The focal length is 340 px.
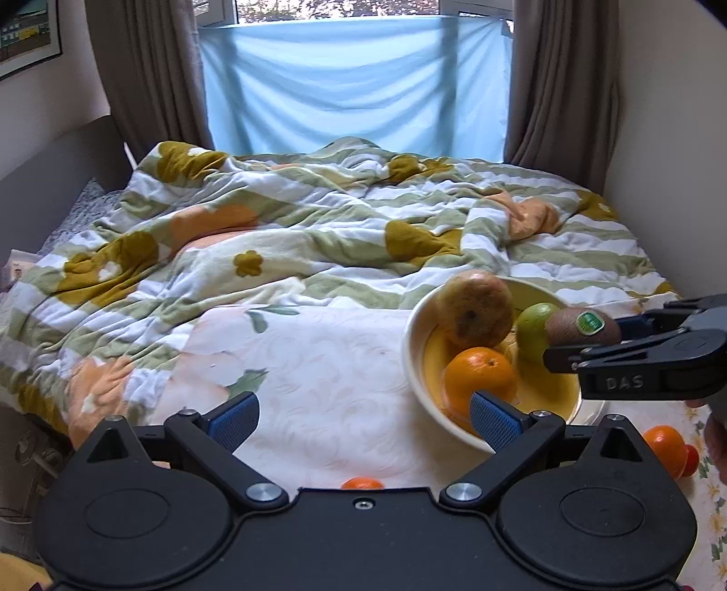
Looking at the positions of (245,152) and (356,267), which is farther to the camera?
(245,152)

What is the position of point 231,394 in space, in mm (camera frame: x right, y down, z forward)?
(-121, 70, 287)

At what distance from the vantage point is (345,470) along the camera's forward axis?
23.7cm

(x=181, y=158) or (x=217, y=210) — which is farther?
(x=181, y=158)

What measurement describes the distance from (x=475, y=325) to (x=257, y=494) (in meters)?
0.24

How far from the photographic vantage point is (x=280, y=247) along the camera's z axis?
69.3 centimetres

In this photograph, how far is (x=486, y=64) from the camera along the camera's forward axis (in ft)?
3.37

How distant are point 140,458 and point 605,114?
1.50m

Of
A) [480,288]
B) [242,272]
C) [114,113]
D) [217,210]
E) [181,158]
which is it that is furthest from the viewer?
[114,113]

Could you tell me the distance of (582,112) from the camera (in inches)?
37.25

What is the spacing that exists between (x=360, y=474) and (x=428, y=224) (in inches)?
27.17

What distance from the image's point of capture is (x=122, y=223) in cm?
77.7

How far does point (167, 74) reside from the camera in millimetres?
898

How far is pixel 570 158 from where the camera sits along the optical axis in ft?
3.62

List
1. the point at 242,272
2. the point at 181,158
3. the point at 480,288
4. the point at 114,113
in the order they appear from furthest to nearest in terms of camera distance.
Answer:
the point at 114,113, the point at 181,158, the point at 242,272, the point at 480,288

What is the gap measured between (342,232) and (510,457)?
68.8 cm

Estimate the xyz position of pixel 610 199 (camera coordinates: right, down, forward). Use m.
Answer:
(0.974, -0.466, 1.023)

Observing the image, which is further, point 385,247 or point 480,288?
point 385,247

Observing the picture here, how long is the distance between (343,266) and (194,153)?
2.076 ft

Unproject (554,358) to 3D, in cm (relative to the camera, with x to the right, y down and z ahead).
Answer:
(12.0, 2.6, 19.0)

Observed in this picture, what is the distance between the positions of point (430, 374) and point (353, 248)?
463 millimetres

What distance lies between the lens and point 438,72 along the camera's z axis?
3.543 ft

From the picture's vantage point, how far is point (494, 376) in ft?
0.76
